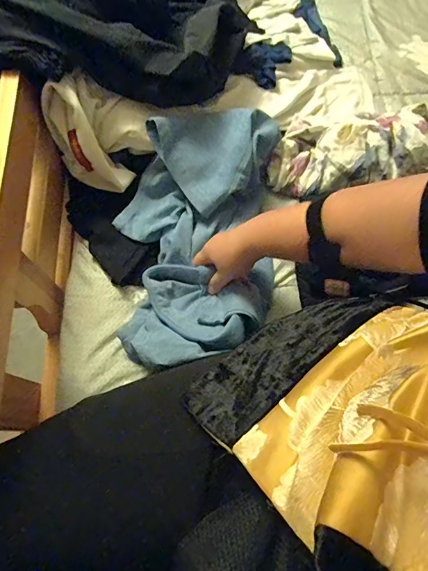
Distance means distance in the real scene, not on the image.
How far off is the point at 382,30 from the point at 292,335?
71.2 cm

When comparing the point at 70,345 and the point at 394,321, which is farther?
the point at 70,345

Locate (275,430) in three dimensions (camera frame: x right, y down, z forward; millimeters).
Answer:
(49, 115, 316)

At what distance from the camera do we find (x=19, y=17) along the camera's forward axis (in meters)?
0.479

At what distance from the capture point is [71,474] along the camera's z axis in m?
0.434

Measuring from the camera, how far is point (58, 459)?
1.472ft

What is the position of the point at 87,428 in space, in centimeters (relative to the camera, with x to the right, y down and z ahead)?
(-14.5, 16.5, 45.7)

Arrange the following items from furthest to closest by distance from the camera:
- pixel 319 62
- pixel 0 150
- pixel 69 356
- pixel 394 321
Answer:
pixel 319 62, pixel 69 356, pixel 0 150, pixel 394 321

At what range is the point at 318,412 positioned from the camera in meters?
0.314

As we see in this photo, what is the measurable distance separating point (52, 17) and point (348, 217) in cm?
42.8

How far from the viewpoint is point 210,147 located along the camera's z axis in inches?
23.75

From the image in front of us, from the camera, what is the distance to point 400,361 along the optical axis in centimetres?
29.8

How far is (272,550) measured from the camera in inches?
10.97

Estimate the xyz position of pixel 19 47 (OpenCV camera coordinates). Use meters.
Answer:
(-0.239, -0.293, 0.488)

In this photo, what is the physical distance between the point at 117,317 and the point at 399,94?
650 mm

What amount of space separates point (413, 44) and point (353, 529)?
865 mm

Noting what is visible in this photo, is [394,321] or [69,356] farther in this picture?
[69,356]

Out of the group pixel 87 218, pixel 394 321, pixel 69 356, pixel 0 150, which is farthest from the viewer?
pixel 87 218

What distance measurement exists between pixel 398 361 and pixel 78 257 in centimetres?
47.7

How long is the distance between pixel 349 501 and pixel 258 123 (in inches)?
20.90

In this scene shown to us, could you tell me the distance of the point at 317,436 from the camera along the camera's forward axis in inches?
10.99

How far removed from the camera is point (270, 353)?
1.337ft

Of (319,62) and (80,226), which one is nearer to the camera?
(80,226)
